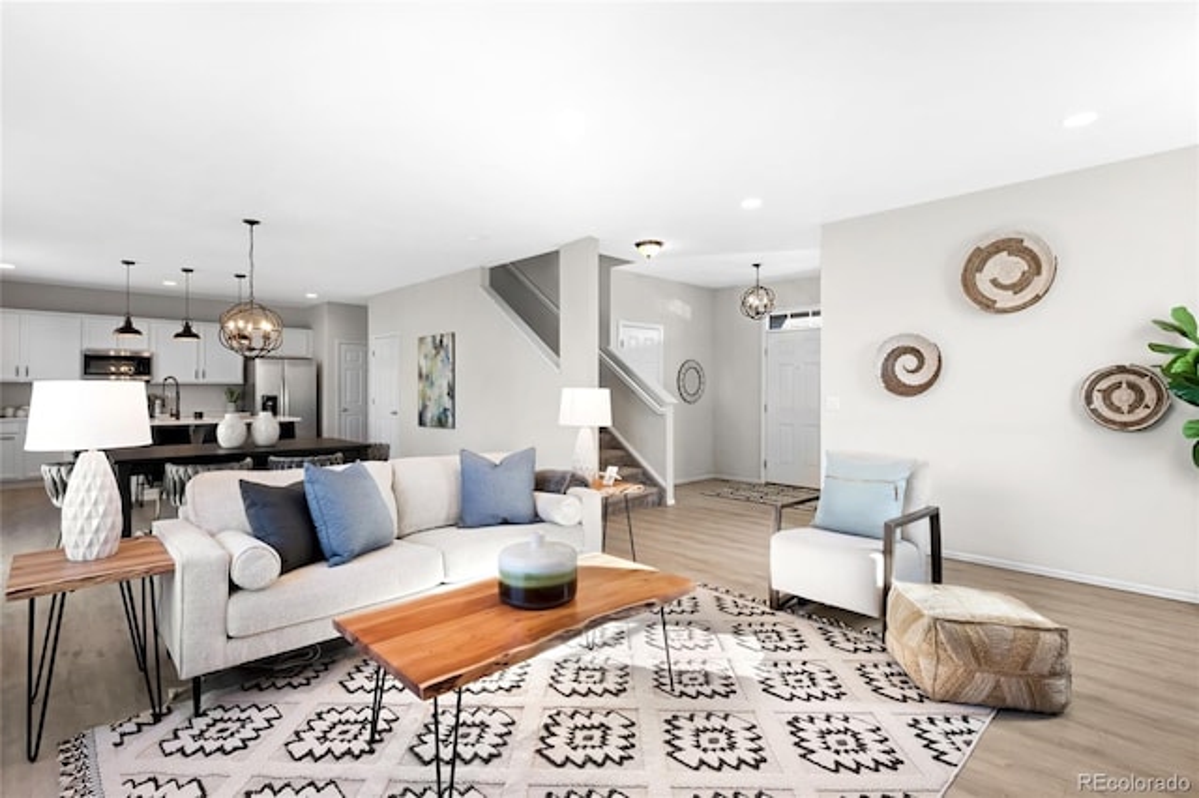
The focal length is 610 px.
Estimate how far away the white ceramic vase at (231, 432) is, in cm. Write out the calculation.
Edge pixels: (231, 411), (231, 448)
Physical size ≈ 32.1 cm
Apparent size = 448 - 411 = 37 px
Distance from the camera = focal length * physical size / apparent size = 610 * 32.1 / 37 = 529.2 cm
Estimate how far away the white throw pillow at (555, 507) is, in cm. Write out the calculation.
Edge pixels: (535, 508), (582, 511)
Physical size ≈ 28.1 cm
Apparent size = sqrt((582 - 535)^2 + (511 - 508)^2) = 47 px
Distance from the camera = focal length * physical size / apparent size = 610 * 28.1 / 47 = 364.7 cm
